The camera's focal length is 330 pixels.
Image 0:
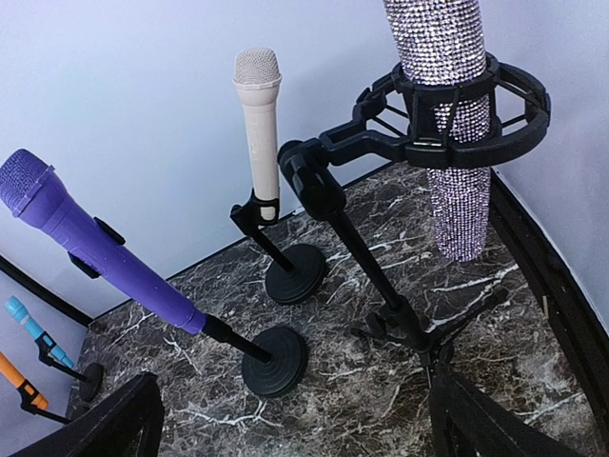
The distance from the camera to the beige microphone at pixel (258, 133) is 34 centimeters.
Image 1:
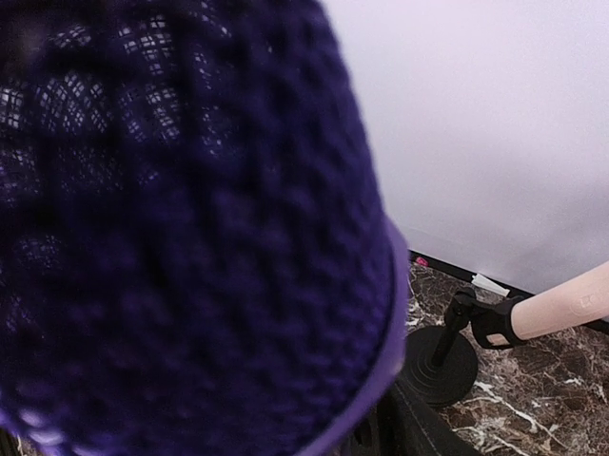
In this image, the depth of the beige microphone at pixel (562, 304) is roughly 17 centimeters.
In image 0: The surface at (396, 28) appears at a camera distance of 11 centimeters.
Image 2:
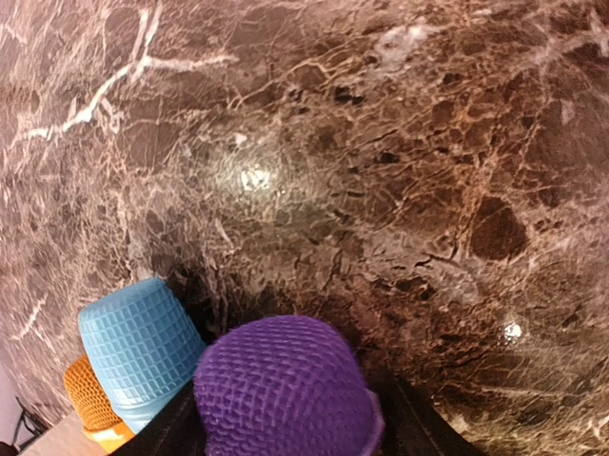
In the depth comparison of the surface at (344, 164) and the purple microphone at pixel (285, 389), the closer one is the purple microphone at pixel (285, 389).
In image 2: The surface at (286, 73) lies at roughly 9 centimeters from the camera.
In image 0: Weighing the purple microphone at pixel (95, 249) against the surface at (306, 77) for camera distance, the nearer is the purple microphone at pixel (95, 249).
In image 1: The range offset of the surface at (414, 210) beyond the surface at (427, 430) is 41 centimeters.
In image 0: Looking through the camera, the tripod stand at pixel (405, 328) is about 25 centimeters away.
